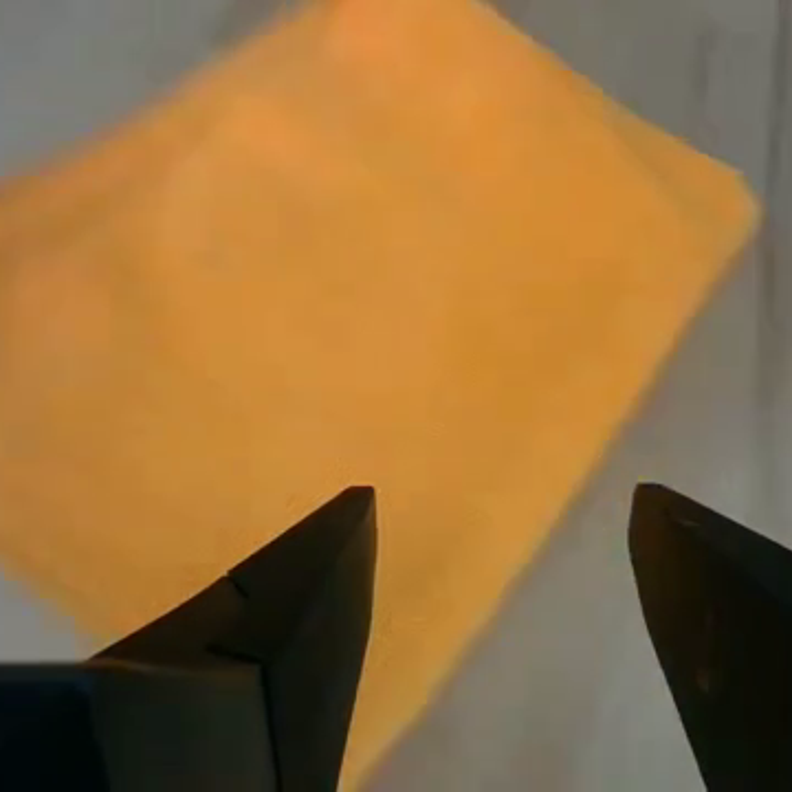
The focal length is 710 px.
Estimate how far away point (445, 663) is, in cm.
16.1
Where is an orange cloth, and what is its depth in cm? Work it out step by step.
Position in the image: (355, 278)
Opposite edges: (57, 162), (564, 501)
Size in the image = √((564 - 57)² + (501 - 162)²) = 610 px
Real size ≈ 17.0 cm
Depth = focal length × real size / size in the image = 710 × 17.0 / 610 = 19.8 cm
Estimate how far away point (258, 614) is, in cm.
6.6
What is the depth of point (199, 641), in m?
0.061
